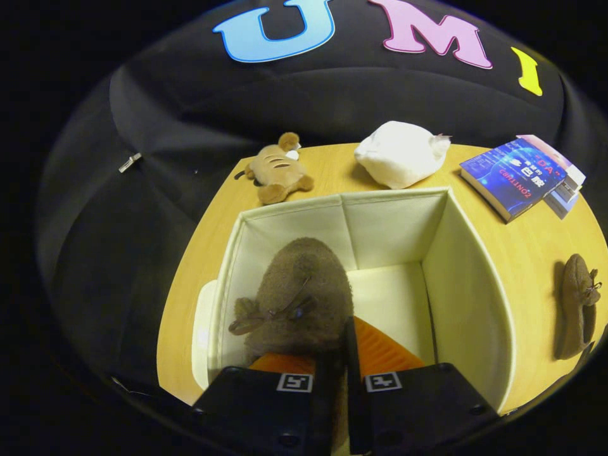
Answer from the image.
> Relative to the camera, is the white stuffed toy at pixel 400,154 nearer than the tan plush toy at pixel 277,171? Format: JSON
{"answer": true}
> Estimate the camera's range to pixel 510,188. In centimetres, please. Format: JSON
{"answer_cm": 23.9}
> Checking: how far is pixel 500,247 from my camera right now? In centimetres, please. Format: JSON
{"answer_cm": 23.0}
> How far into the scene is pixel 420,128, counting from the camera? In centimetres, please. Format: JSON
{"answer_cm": 30.7}
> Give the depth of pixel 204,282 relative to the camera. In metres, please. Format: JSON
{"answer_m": 0.348}
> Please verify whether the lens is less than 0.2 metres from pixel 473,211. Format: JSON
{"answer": false}
